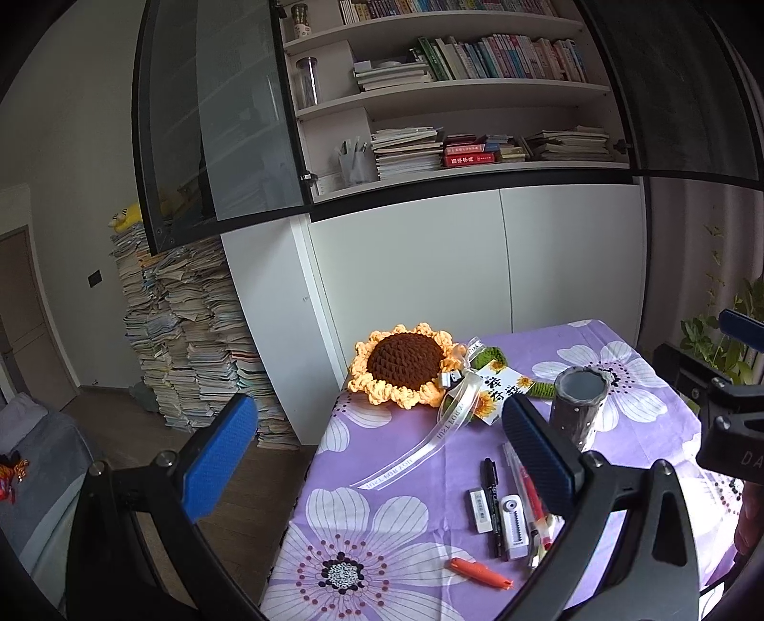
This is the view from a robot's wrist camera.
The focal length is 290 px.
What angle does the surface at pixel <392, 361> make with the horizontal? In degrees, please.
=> approx. 36 degrees
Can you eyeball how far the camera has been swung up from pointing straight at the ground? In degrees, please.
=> approx. 70 degrees
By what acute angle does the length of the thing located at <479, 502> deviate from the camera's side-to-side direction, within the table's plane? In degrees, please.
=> approx. 87 degrees
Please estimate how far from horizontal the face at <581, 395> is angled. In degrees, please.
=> approx. 9 degrees
